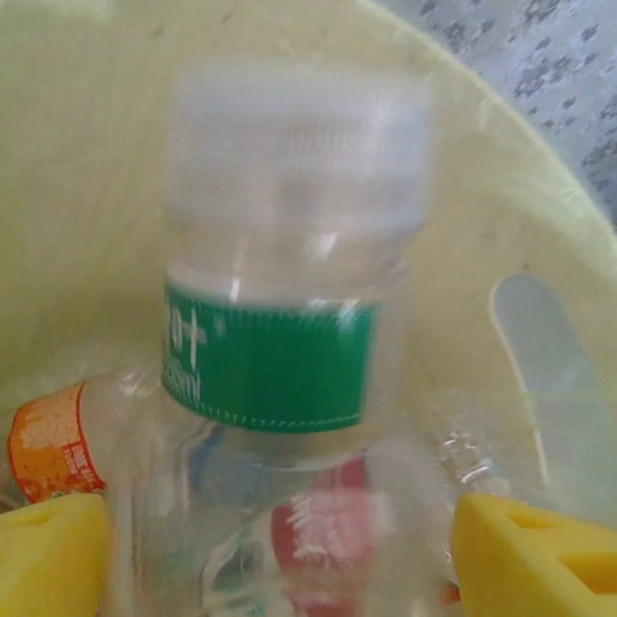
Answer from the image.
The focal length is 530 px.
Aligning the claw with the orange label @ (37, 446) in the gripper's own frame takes 117 millimetres to the left and 91 millimetres down.
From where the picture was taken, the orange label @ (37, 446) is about 255 millimetres away.
